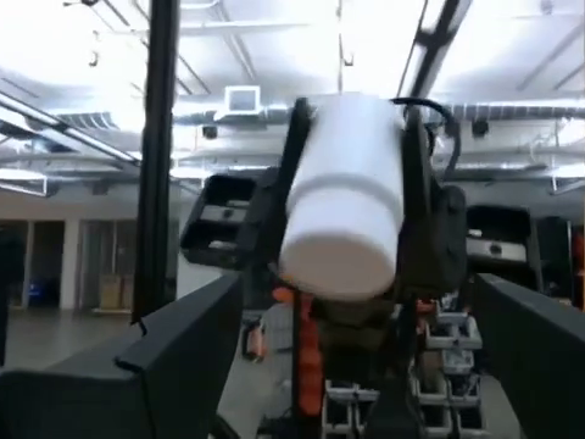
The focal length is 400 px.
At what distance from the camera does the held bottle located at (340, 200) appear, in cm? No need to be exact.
Roughly 13 cm from the viewpoint.

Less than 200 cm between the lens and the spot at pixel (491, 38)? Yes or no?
No.

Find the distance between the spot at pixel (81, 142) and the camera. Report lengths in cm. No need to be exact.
473 cm.

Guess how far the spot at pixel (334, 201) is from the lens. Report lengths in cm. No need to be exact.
Its depth is about 13 cm.

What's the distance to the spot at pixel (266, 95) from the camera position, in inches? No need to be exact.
Looks like 157 in.

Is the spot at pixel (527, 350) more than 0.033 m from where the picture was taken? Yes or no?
Yes.

